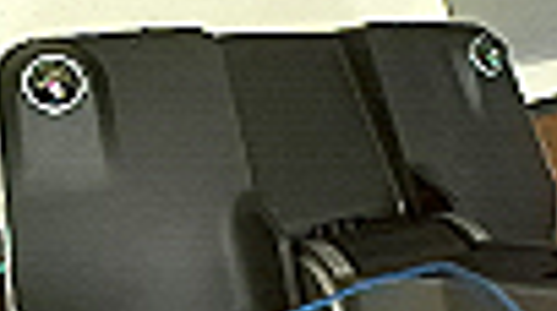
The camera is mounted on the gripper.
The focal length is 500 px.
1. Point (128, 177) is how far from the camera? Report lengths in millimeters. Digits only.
444
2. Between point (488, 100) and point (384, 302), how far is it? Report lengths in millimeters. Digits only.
390
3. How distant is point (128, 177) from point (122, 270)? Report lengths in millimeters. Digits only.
82
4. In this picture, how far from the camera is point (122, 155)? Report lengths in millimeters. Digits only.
447
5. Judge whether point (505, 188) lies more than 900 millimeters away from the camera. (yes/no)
No
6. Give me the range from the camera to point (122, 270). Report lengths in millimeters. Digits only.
421
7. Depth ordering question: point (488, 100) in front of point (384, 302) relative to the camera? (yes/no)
No
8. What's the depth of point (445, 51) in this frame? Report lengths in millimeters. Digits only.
645
